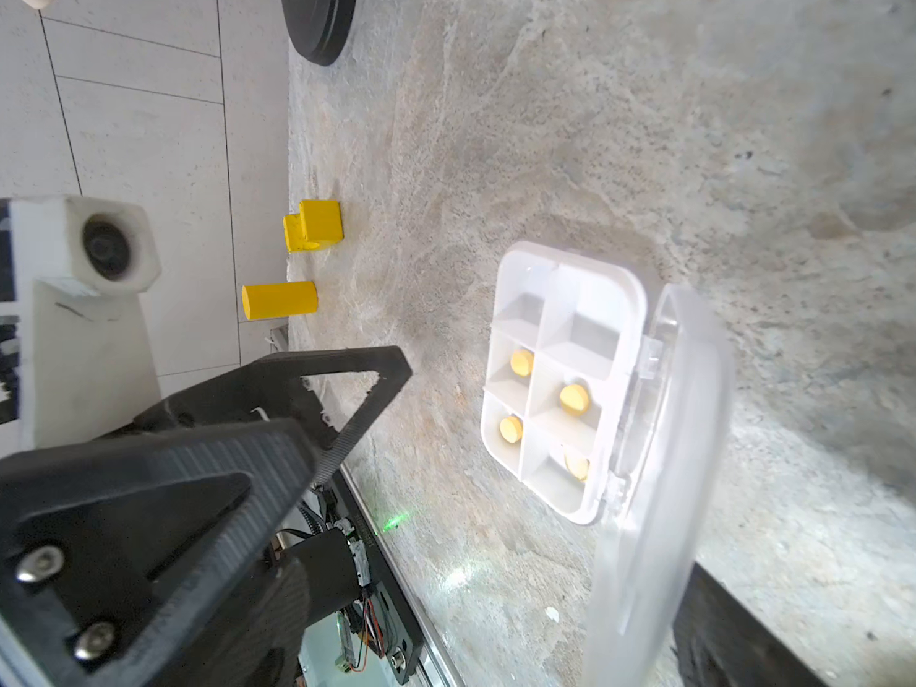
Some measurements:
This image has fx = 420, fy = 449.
Q1. is the yellow block at column 314, row 226 on the gripper's right side
A1. no

Q2. Along the gripper's pointing direction, would the yellow block at column 314, row 226 lie beyond a 10 cm advance?
A2. yes

